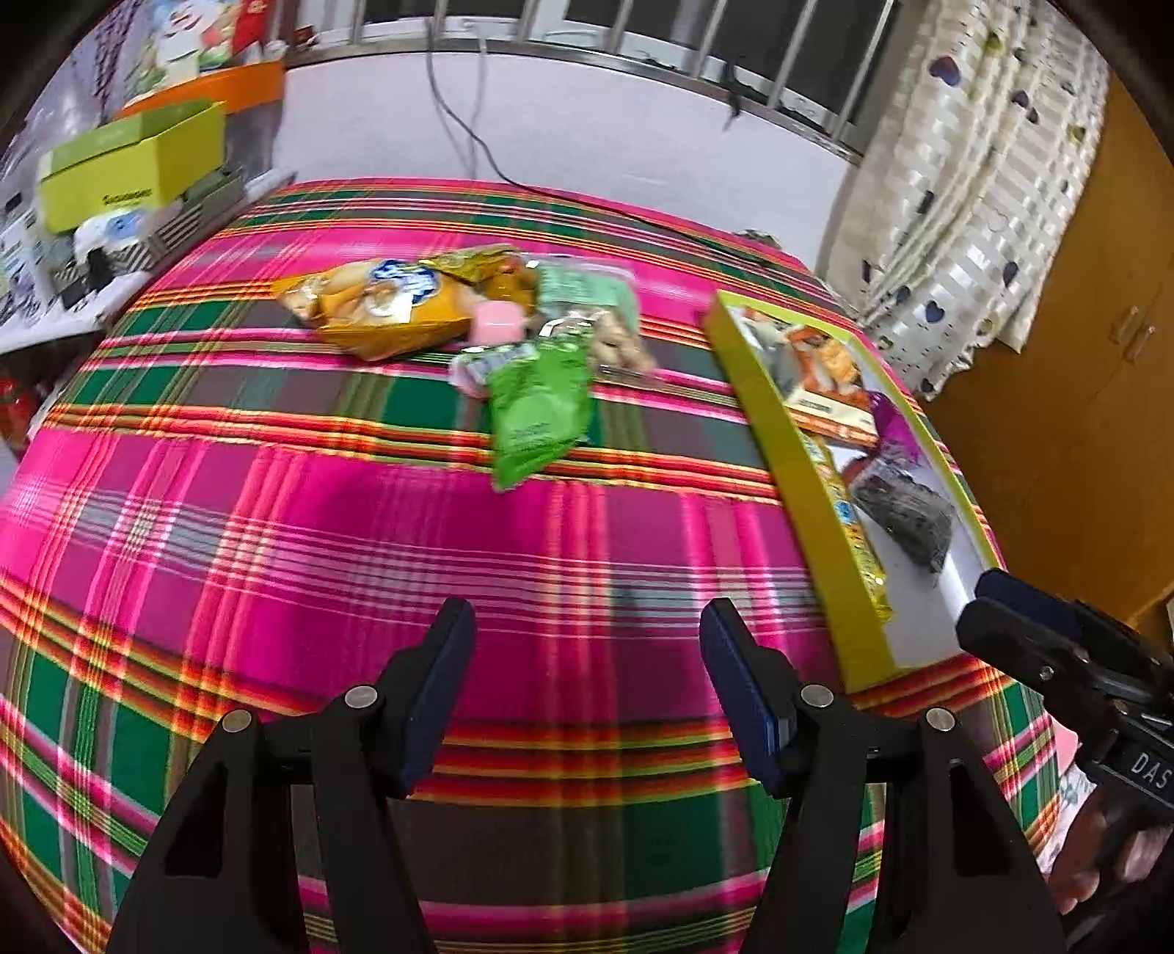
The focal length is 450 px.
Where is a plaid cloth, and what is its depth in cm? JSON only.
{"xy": [238, 511], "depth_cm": 15.4}
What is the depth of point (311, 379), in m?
0.21
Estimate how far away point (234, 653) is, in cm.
12.1
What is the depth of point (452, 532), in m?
0.17
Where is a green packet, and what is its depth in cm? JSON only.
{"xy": [540, 395], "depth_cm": 18.5}
